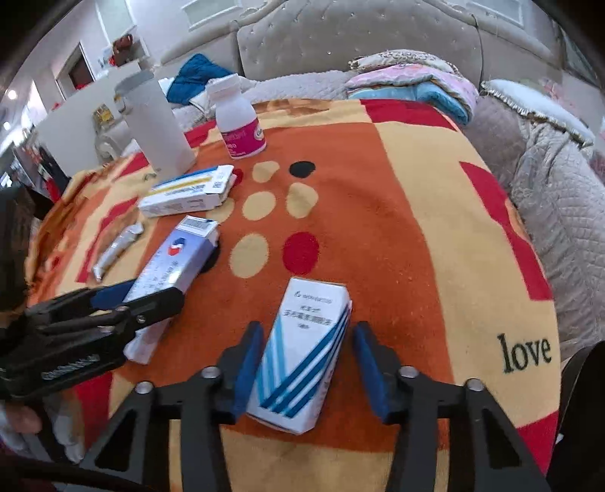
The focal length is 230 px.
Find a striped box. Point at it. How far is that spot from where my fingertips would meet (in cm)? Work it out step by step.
Where the fingertips would meet: at (306, 333), depth ≈ 12.9 cm
Striped box: at (302, 352), depth ≈ 9.8 cm
Ahead = object depth − fingertip depth = 9.8 − 12.9 = -3.1 cm
Right of the fingertips ≈ -0.2 cm
Down from the fingertips ≈ 0.1 cm
Distance = √(ahead² + right² + down²) = √((-3.1)² + (-0.2)² + 0.1²) = 3.1 cm
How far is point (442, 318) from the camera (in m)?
0.114
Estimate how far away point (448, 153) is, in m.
0.201
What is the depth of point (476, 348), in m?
0.100
